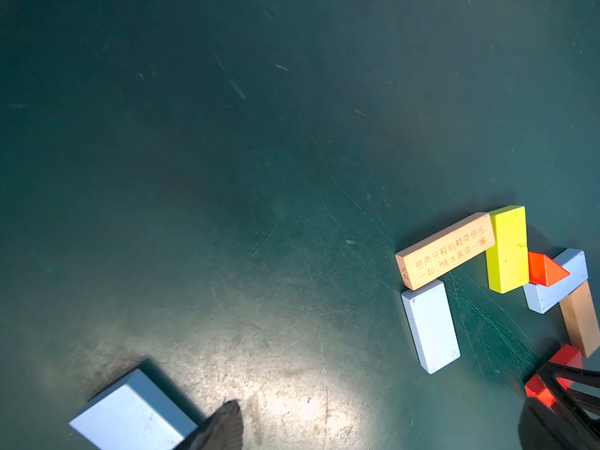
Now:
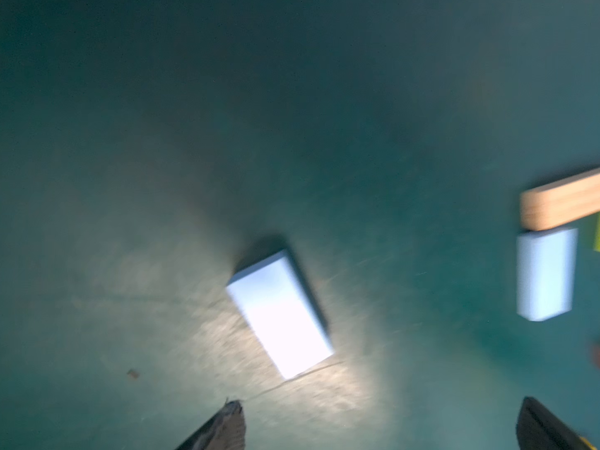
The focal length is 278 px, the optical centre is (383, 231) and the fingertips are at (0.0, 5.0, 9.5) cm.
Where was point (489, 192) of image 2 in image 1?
[359, 261]
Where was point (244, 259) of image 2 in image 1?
[100, 384]
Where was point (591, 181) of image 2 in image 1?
[455, 235]
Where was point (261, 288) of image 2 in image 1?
[112, 414]
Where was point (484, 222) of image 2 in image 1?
[362, 290]
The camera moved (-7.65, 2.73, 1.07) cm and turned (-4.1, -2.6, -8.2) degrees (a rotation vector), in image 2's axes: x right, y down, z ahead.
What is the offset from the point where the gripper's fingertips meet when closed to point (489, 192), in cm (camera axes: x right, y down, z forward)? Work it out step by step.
Same point in image 1: (359, 261)
Lens distortion: small
Corrected for the turn = (359, 261) rotated by (4.1, 2.6, 8.2) degrees = (369, 238)
Disparity in x = 369 - 489 = -120 px
Pixels from centre = 369 - 383 = -14 px
Depth = (focal length · move right - pixels from centre · move ahead) / disparity = (278 · (-7.65) - (-14) · 1.07) / (-120) = (-2126.7 - (-14.98)) / (-120) = -2111.72 / (-120) = 17.6 cm
Right of the camera = (x - centre x) · depth / focal length = (489 - 383) · 17.6 / 278 = 6.7 cm
Down from the camera = (y - centre y) · depth / focal length = (192 - 231) · 17.6 / 278 = -2.5 cm
From the fingertips = (right, down, depth) - fingertips = (6.7, -2.5, 17.6) - (0.0, 5.0, 9.5) = (6.7, -7.5, 8.1) cm
Is that point where the fingertips would close? no
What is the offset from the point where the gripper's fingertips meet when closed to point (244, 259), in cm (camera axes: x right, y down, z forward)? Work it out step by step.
Same point in image 1: (100, 384)
Lens distortion: small
Corrected for the turn = (100, 384) rotated by (4.1, 2.6, 8.2) degrees = (116, 316)
Disparity in x = 116 - 244 = -128 px
Pixels from centre = 116 - 383 = -267 px
Depth = (focal length · move right - pixels from centre · move ahead) / disparity = (278 · (-7.65) - (-267) · 1.07) / (-128) = (-2126.7 - (-285.69)) / (-128) = -1841.01 / (-128) = 14.4 cm
Right of the camera ≈ -7.2 cm
Down from the camera ≈ 1.3 cm
From the fingertips = (right, down, depth) - fingertips = (-7.2, 1.3, 14.4) - (0.0, 5.0, 9.5) = (-7.2, -3.7, 4.9) cm
Is that point where the fingertips would close? no
